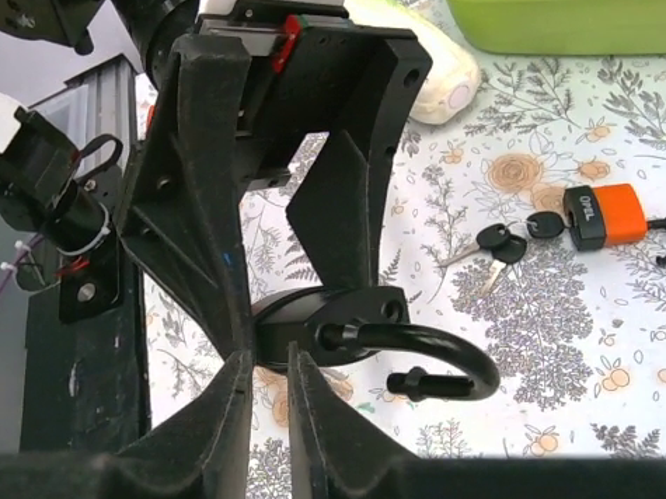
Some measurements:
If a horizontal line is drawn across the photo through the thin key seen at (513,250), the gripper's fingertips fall below it.
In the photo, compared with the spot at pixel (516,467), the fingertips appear higher.
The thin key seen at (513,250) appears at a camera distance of 15.6 inches.
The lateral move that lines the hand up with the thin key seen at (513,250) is 6.8 inches right.
